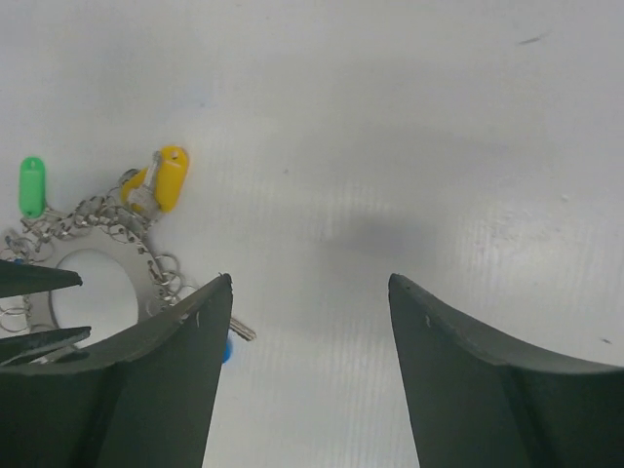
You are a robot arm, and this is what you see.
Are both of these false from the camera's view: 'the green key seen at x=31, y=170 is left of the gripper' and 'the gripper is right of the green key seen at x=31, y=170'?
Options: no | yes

no

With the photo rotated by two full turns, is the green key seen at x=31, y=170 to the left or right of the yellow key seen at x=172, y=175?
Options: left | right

left

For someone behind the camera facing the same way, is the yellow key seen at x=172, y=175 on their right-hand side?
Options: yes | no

no

